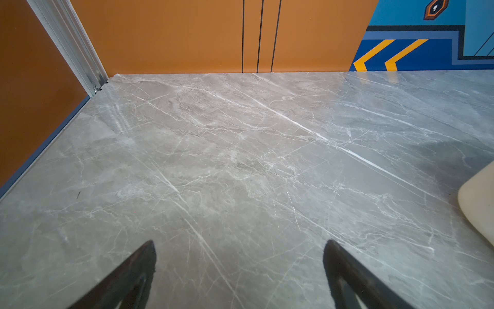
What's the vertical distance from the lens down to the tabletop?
17.2 cm

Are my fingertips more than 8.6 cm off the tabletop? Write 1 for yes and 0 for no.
0

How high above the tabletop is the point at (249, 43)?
4.6 cm

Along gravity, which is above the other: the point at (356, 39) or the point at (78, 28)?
the point at (78, 28)

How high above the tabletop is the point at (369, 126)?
0.0 cm

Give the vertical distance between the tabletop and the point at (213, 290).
0.0 cm

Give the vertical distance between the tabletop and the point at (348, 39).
5.4 cm

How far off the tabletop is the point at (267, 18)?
9.0 cm

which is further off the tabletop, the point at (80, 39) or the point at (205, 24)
the point at (205, 24)

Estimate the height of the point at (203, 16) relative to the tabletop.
9.2 cm

